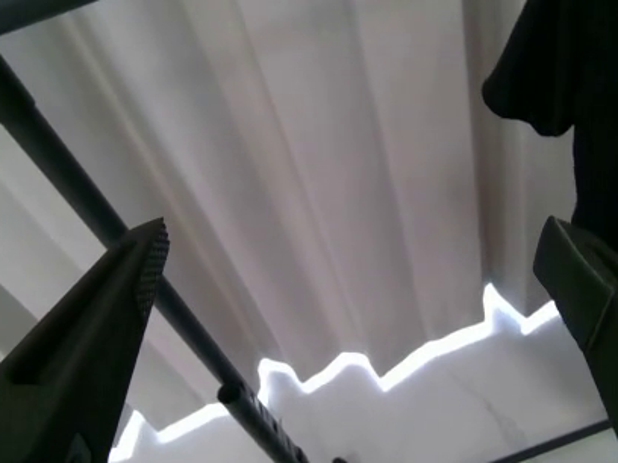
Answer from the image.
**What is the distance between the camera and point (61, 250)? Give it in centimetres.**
It's about 86 centimetres away.

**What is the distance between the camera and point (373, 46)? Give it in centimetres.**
It's about 72 centimetres away.

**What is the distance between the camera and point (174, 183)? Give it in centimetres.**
It's about 84 centimetres away.

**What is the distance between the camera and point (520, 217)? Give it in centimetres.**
It's about 103 centimetres away.

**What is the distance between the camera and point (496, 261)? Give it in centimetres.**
It's about 113 centimetres away.

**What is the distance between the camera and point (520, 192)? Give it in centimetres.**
It's about 99 centimetres away.

